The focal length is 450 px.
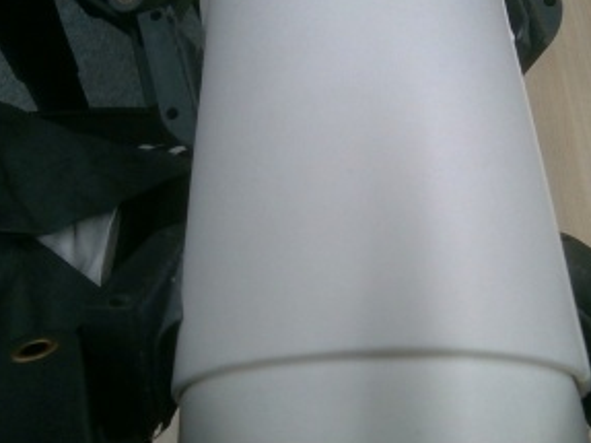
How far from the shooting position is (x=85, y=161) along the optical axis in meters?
0.33

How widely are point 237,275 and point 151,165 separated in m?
0.31

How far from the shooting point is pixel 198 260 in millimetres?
71

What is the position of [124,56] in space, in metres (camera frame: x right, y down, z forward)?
(-0.362, -0.350, 0.960)

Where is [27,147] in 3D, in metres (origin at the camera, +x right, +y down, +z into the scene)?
(-0.193, -0.054, 0.329)

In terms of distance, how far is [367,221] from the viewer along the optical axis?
0.199ft

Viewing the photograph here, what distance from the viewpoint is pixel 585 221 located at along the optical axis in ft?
0.70

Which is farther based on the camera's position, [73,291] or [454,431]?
[73,291]

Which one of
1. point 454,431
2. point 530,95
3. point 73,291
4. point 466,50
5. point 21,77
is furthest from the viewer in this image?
point 21,77

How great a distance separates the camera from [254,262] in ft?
0.21

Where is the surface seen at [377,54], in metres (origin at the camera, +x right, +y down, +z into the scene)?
(0.013, -0.026, 0.069)

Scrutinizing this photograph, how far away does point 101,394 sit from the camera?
0.225 feet

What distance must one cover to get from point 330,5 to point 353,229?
1.52 inches

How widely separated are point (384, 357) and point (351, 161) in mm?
27

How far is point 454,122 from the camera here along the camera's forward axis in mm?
67

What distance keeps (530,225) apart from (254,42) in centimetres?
5.4

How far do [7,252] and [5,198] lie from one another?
0.04 m

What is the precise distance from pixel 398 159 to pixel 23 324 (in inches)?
10.43

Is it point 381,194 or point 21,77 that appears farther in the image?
point 21,77

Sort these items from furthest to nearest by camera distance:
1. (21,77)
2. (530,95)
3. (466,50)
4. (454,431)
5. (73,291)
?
(21,77) → (73,291) → (530,95) → (466,50) → (454,431)

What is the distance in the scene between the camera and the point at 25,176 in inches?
12.25

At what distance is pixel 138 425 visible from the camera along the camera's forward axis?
6.9 centimetres
